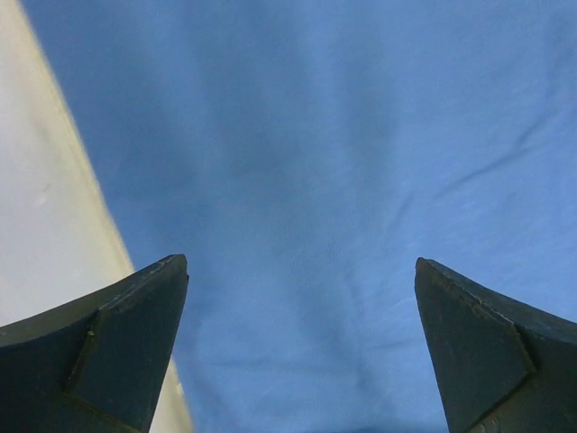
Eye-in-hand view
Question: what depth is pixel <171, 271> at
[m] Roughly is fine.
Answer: Its depth is about 0.14 meters.

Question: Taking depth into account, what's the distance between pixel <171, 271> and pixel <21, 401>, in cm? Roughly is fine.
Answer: Roughly 7 centimeters.

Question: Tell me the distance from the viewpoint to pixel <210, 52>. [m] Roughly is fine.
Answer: Roughly 0.22 meters.

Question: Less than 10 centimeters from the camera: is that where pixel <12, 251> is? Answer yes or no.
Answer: No.

